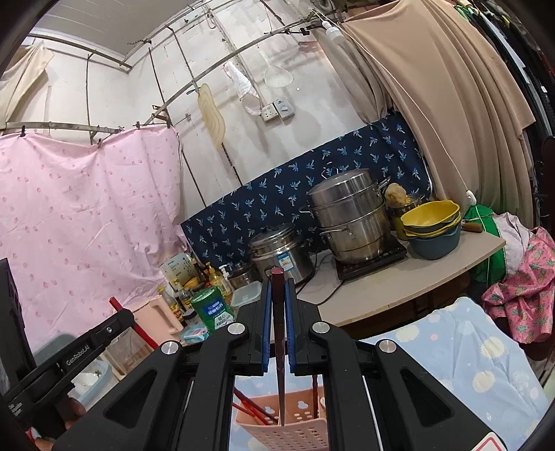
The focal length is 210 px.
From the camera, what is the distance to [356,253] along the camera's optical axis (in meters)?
0.746

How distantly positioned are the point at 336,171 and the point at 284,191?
283mm

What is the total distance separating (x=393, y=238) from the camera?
797mm

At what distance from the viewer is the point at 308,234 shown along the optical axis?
1.146 meters

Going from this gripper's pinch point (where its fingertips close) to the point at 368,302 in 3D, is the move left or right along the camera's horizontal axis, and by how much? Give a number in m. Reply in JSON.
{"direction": "right", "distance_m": 0.272}

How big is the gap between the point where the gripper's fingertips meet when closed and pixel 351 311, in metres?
0.546

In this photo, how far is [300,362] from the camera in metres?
0.062

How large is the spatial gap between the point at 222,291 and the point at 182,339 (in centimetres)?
39.2

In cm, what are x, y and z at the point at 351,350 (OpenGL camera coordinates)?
(2.4, -3.9, -6.1)

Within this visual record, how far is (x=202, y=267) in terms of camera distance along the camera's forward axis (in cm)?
126.2

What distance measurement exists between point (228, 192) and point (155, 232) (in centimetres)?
49.5

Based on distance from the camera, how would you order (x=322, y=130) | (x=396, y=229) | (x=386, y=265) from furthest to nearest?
1. (x=322, y=130)
2. (x=396, y=229)
3. (x=386, y=265)

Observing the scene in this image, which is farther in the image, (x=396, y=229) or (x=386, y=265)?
(x=396, y=229)

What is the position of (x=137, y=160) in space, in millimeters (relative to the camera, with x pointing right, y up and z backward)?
(-789, 407, -963)

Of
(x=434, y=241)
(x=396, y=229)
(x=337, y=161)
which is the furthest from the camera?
(x=337, y=161)

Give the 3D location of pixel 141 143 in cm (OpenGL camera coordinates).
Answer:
(-79.6, 52.3, -98.0)

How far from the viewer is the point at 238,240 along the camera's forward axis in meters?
1.236

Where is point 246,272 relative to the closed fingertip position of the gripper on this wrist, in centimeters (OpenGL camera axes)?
(-17.1, -17.1, -98.2)

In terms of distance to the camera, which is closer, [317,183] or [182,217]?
[317,183]

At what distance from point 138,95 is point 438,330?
2.177m

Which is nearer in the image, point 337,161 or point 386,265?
point 386,265

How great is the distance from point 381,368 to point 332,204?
69.7 centimetres

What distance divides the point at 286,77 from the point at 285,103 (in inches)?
7.68

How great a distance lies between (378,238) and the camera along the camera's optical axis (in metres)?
0.722

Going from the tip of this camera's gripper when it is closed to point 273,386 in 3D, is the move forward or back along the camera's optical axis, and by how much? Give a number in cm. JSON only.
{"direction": "forward", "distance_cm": 30.4}

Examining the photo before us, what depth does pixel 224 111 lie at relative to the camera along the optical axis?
1.147 metres

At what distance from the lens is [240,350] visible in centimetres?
6.8
